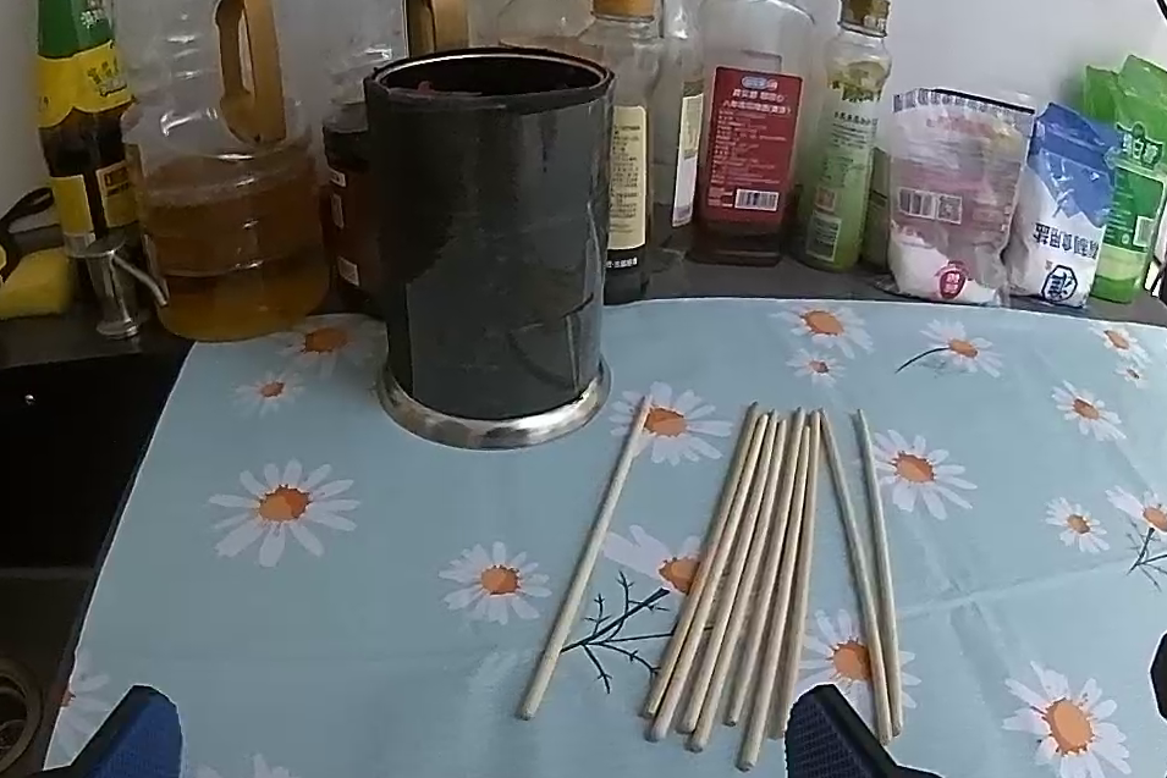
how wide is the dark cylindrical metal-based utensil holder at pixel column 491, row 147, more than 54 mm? yes
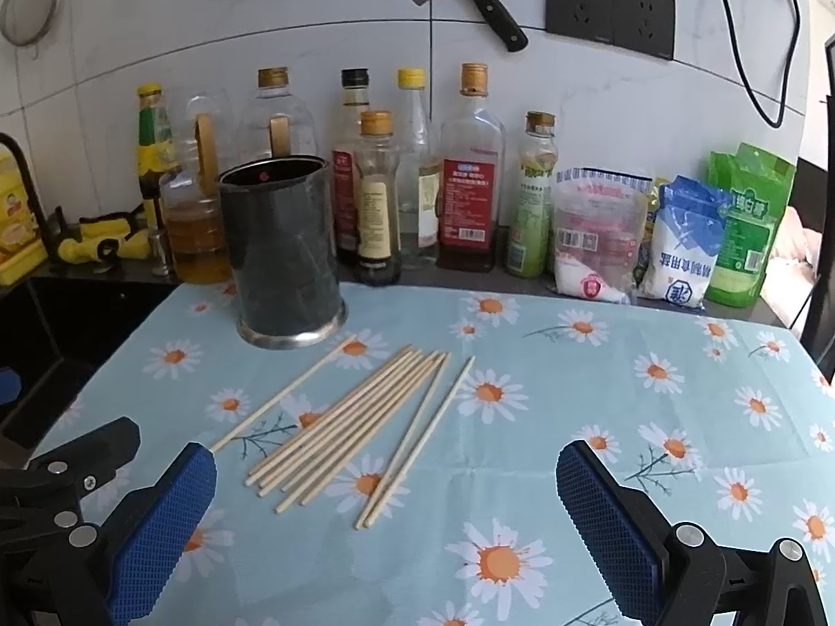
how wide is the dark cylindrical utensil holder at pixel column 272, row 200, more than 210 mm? no
